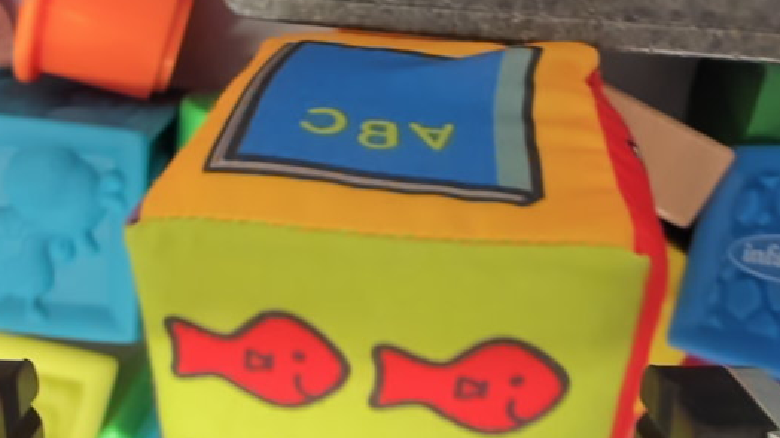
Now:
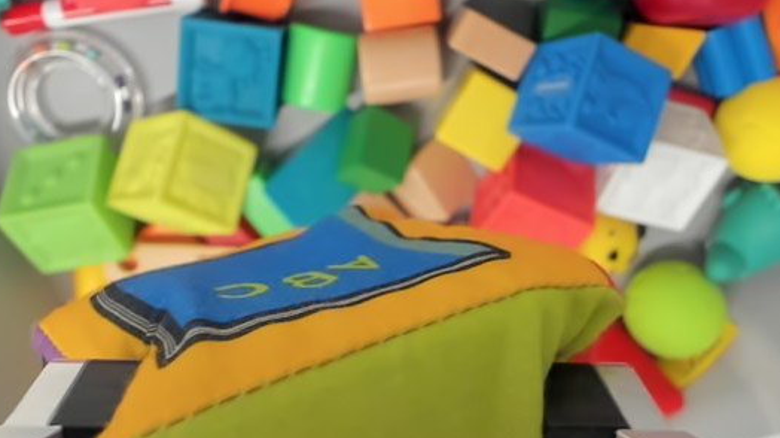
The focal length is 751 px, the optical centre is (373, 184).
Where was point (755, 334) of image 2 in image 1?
out of view
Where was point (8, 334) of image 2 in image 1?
out of view
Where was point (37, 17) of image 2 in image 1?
out of view
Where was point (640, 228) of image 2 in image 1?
out of view
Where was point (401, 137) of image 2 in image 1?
hidden
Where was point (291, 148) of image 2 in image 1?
hidden
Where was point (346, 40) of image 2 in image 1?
hidden
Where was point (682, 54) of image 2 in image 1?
out of view
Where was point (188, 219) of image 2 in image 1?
out of view
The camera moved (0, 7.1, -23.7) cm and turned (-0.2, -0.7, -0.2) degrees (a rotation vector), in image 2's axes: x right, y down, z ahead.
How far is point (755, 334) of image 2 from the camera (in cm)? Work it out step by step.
Match in image 1: out of view, so can't triangulate
Estimated depth ≈ 49.5 cm
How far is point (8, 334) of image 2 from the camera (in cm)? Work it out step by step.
Match in image 1: out of view, so can't triangulate
Estimated depth ≈ 45.5 cm
